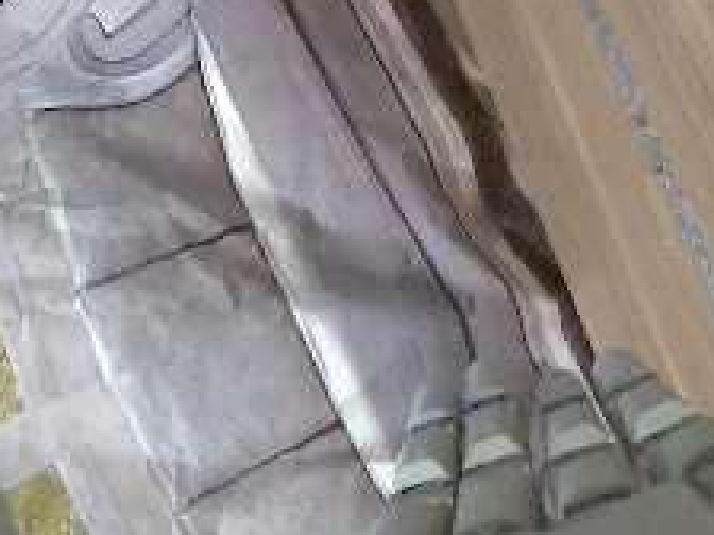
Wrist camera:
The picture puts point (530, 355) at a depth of 22.7 inches.
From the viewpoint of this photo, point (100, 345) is 22.1 inches away.
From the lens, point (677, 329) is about 14.2 inches away.
